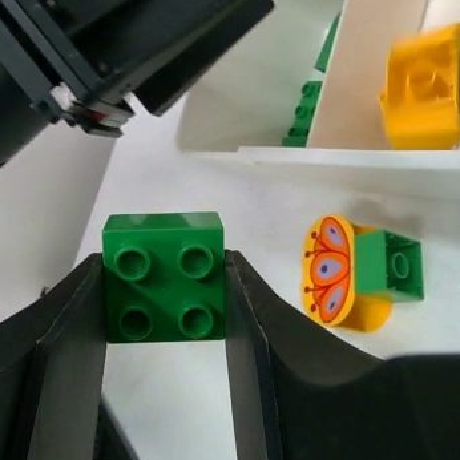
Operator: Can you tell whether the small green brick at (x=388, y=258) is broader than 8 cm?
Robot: no
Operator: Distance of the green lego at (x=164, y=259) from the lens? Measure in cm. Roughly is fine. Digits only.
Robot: 13
